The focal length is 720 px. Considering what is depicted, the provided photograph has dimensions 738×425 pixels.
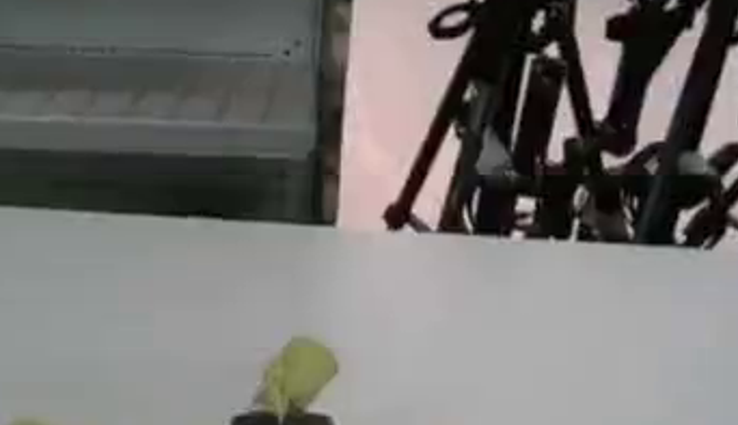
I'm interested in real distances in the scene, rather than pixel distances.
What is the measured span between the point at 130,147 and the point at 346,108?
1.491ft

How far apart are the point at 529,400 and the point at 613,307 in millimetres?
104

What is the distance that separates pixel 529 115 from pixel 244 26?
50.1 cm

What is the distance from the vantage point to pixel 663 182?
1.00m

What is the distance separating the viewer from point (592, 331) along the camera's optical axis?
1.159 ft

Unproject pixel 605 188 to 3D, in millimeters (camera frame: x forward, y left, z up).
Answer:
(1006, -307, 29)

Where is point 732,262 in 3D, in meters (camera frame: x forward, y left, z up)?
(0.444, -0.207, -0.030)

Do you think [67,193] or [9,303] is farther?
[67,193]

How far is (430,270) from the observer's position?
398 mm

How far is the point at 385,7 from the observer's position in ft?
3.77

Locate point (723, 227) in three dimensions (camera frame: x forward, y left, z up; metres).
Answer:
(1.127, -0.512, -0.025)

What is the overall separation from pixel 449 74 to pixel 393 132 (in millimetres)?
128

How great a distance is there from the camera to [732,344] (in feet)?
1.17

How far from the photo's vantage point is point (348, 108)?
1206 millimetres

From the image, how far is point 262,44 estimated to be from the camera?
45.39 inches

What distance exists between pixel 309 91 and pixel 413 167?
0.28 meters

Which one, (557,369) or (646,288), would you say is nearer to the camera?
(557,369)

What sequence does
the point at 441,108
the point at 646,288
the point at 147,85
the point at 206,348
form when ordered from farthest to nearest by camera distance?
the point at 441,108, the point at 147,85, the point at 646,288, the point at 206,348

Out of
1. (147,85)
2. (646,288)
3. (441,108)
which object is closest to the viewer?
(646,288)

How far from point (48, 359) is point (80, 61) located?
2.932 ft

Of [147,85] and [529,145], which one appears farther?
[147,85]

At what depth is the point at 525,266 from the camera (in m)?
0.41

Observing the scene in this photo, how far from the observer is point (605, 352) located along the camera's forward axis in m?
0.34
